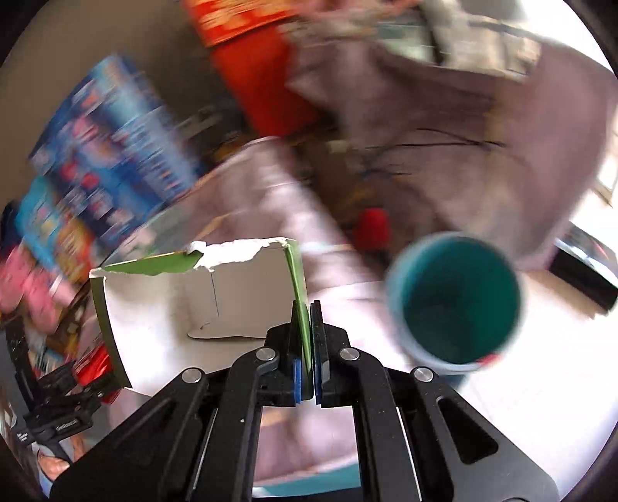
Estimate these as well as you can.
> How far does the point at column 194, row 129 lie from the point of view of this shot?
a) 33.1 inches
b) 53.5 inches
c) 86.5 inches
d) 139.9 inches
a) 33.1 inches
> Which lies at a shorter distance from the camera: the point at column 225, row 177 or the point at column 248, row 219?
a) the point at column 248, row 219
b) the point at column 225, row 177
a) the point at column 248, row 219
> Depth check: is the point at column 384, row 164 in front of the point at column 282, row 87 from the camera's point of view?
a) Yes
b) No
a) Yes
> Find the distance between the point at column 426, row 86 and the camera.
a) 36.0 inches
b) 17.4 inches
b) 17.4 inches
